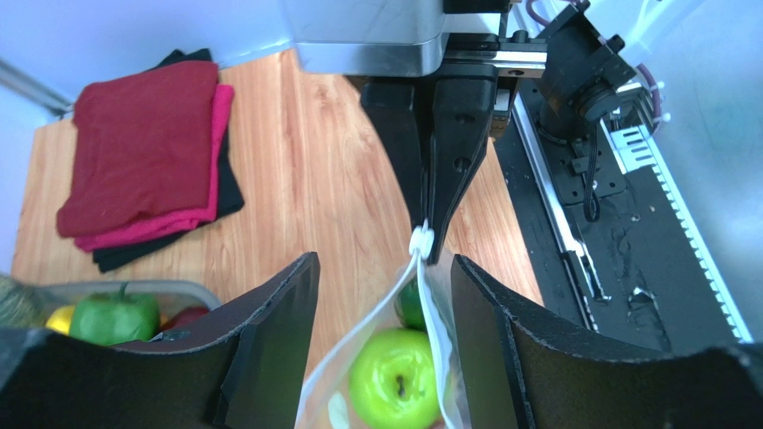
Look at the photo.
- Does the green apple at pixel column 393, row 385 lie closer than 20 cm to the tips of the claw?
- Yes
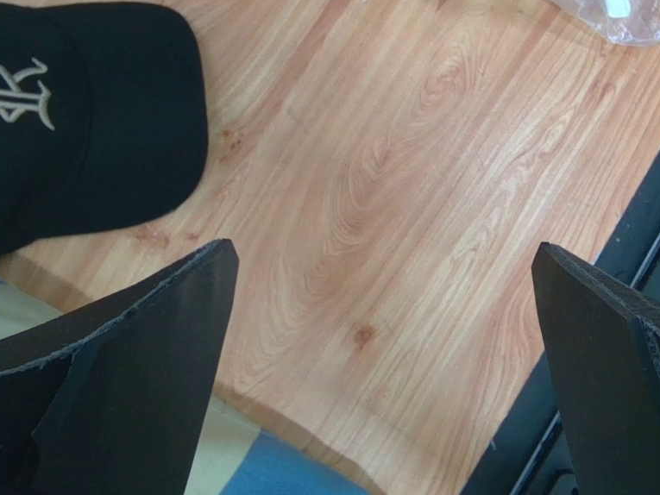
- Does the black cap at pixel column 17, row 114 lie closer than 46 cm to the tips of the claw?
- Yes
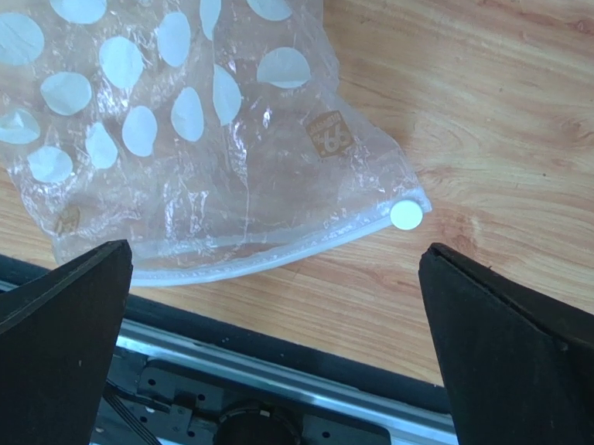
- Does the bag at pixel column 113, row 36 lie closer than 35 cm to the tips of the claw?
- Yes
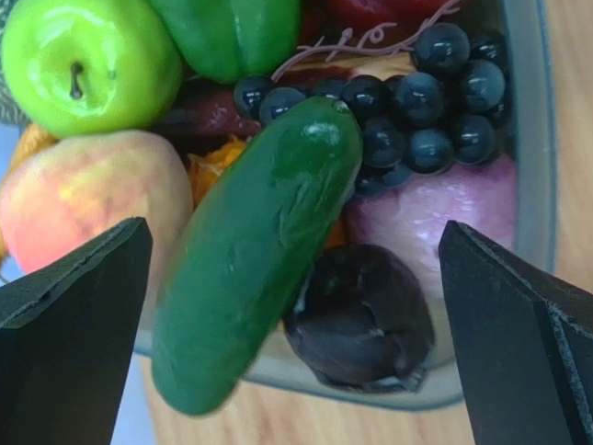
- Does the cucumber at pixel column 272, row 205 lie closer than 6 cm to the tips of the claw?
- Yes
